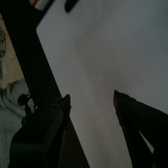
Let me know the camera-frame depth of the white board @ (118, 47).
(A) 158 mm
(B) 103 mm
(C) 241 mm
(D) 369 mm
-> C
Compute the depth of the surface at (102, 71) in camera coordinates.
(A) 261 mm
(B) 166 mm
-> A
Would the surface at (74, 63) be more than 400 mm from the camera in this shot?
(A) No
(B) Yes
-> A
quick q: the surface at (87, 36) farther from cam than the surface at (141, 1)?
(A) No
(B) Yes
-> B
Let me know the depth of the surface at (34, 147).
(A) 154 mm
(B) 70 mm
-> B
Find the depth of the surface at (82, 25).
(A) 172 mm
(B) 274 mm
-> B
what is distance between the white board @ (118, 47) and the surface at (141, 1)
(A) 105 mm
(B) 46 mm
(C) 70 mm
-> C
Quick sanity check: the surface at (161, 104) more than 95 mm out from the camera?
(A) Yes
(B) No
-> A
